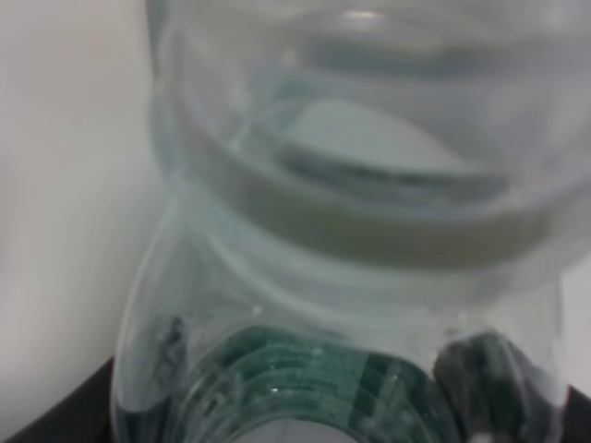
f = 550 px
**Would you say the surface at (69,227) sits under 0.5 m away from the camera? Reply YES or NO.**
YES

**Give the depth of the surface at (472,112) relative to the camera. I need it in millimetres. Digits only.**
295

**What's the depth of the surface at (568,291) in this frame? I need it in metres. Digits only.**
0.240

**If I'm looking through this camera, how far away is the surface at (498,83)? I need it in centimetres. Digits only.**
30.0

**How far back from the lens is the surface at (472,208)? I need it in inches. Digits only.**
10.6

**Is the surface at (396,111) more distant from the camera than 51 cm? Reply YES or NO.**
NO

